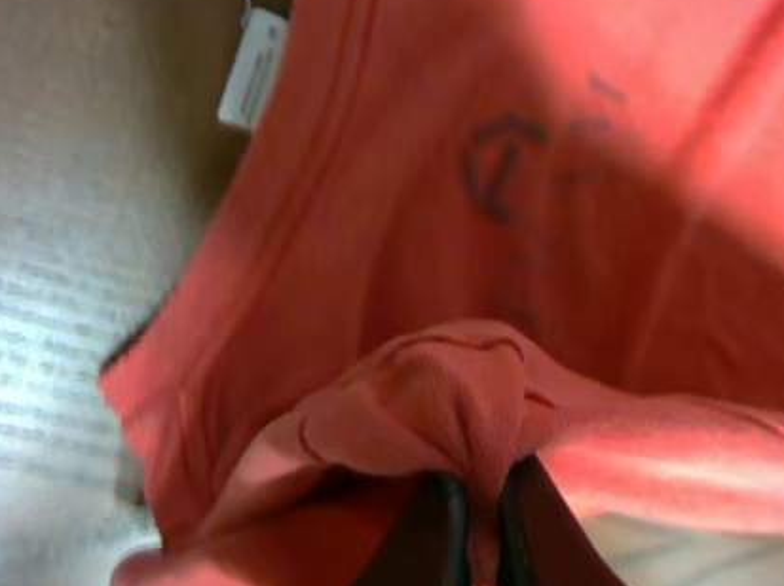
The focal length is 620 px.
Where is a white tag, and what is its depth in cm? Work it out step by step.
Position in the image: (264, 35)
Opposite edges: (236, 125), (272, 13)
Apparent size = √((272 - 236)² + (125 - 13)²) = 118 px
True size ≈ 3.3 cm
Depth = focal length · true size / apparent size = 620 · 3.3 / 118 = 17.3 cm
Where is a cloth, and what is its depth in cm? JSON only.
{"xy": [678, 139], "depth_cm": 24.7}
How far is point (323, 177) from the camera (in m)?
0.188
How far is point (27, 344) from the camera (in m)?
0.164
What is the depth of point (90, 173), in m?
0.161
